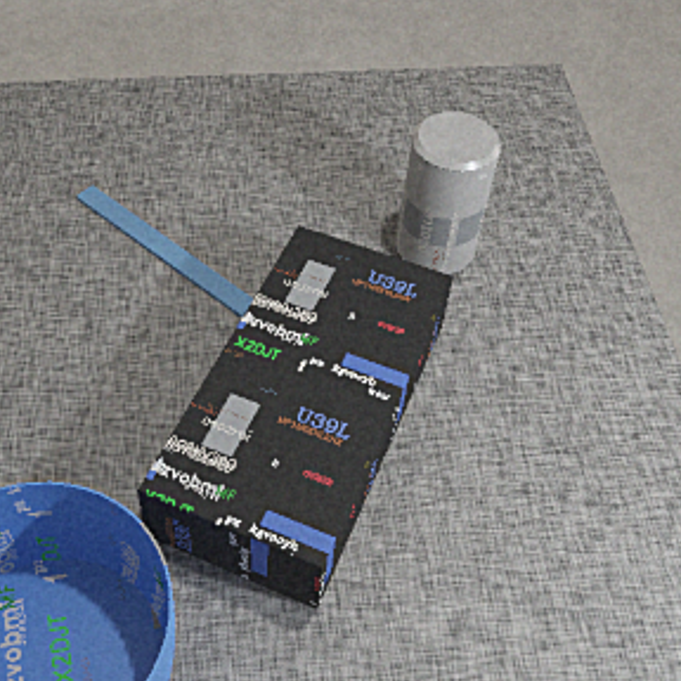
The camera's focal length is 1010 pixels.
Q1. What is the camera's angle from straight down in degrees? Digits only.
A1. 38

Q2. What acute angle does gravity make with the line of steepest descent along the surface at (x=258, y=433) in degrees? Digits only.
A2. 90

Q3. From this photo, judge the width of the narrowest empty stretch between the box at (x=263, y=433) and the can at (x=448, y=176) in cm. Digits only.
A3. 4.6

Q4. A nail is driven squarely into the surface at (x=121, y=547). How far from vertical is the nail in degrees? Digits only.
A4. 84

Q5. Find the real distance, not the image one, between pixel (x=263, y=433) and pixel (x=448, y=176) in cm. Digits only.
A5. 24.0

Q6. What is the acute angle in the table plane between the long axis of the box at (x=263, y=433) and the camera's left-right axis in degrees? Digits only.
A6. 68

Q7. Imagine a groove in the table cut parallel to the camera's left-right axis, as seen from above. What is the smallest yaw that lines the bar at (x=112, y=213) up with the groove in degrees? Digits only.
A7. 40

